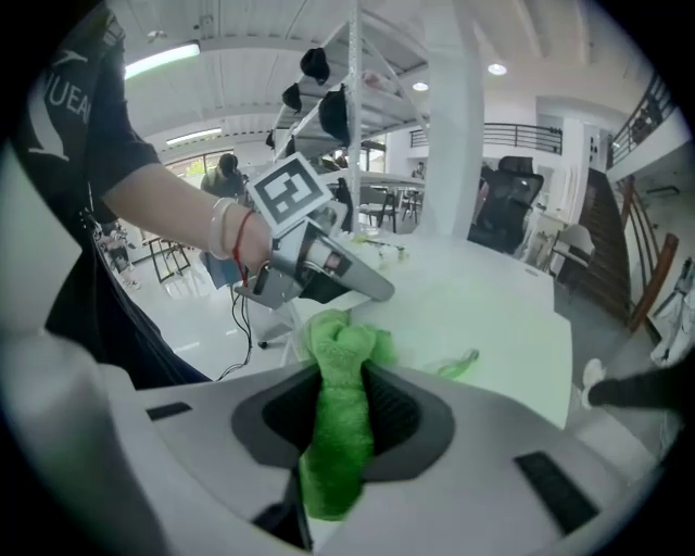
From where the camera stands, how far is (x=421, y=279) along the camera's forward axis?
35.8 cm

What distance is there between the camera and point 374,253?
0.32m

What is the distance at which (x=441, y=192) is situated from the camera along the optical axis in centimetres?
71.8

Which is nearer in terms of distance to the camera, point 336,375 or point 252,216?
point 336,375

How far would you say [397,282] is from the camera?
0.34 meters

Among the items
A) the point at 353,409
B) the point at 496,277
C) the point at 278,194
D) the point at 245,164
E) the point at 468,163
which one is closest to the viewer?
the point at 353,409

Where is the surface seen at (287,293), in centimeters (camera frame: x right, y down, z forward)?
(-6.9, 1.6, 17.1)

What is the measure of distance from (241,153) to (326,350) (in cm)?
517.1

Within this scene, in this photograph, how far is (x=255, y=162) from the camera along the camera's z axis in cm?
335.5

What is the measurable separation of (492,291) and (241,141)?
5.30 meters

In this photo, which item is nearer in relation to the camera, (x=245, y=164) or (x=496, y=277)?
(x=496, y=277)

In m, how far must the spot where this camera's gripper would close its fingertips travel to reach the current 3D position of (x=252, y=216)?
0.16

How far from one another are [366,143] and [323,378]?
6743mm

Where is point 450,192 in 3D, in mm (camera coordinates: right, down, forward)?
(490, -425, 679)

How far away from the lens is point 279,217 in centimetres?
13.3

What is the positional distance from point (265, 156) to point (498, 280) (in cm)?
515.4

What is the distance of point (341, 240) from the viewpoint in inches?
11.87

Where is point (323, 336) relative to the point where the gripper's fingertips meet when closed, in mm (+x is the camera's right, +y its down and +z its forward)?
(-12, -14, -1)

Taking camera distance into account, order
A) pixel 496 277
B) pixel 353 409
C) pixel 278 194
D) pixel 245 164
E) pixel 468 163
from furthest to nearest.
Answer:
pixel 245 164 > pixel 468 163 > pixel 496 277 > pixel 278 194 > pixel 353 409

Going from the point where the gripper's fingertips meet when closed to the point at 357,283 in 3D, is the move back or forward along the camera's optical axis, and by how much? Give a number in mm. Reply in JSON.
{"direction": "forward", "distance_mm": 56}

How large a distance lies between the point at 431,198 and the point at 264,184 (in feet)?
2.94

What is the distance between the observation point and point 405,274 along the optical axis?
38.0 cm

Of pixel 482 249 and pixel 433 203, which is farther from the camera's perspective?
pixel 433 203

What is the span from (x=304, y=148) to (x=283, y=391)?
1.88 metres

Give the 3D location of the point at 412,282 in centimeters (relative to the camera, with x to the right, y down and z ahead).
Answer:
(13.4, 0.9, 34.4)

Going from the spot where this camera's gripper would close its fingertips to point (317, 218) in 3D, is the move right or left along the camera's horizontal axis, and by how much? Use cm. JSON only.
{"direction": "left", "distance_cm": 3.1}

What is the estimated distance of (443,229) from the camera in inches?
30.47
